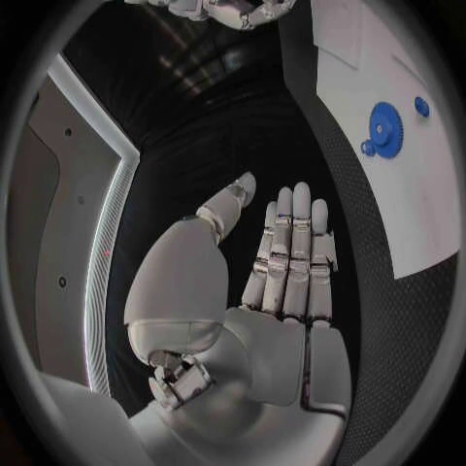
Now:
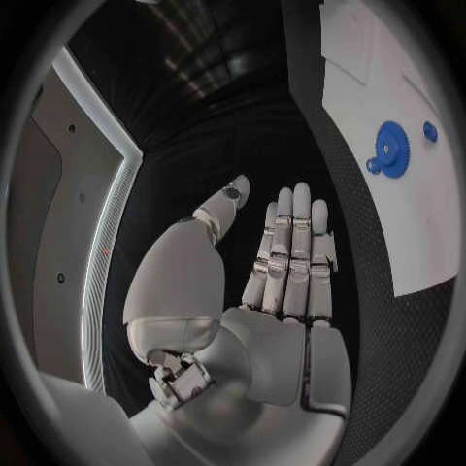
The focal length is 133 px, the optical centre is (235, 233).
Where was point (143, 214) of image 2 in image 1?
[142, 213]
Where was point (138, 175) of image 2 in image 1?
[136, 174]
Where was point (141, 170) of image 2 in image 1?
[139, 169]
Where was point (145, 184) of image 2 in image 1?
[143, 184]
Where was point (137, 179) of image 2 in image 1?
[135, 179]
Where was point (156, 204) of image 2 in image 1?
[155, 202]
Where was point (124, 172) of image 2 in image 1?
[122, 172]
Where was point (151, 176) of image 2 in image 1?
[149, 175]
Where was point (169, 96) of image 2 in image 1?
[164, 94]
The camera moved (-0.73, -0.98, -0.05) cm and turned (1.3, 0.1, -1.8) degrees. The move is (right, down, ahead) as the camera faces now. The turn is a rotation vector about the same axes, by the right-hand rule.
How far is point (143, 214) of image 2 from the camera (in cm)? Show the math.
Same point in image 1: (142, 213)
Lens distortion: too large to triangulate
Depth by eye ≈ 110.1 cm
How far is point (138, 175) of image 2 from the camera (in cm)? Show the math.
Same point in image 1: (136, 174)
Lens distortion: too large to triangulate
Depth by eye ≈ 152.1 cm
